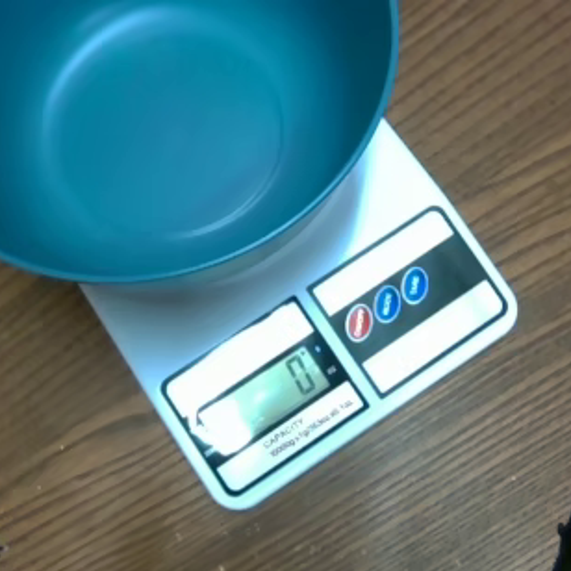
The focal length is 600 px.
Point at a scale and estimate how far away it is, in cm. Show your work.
Pixel: (282, 353)
Edge pixels: (155, 405), (457, 213)
Size in pixels = √((457 - 155)² + (405 - 213)²) = 358 px
True size ≈ 15.1 cm
Depth = focal length · true size / size in pixels = 600 · 15.1 / 358 = 25.3 cm
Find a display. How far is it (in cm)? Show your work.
Pixel: (240, 416)
Edge pixels: (204, 440), (315, 365)
Size in pixels = √((315 - 204)² + (440 - 365)²) = 134 px
True size ≈ 5.4 cm
Depth = focal length · true size / size in pixels = 600 · 5.4 / 134 = 24.2 cm
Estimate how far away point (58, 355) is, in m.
0.273
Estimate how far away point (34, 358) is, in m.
0.273
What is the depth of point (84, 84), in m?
0.253
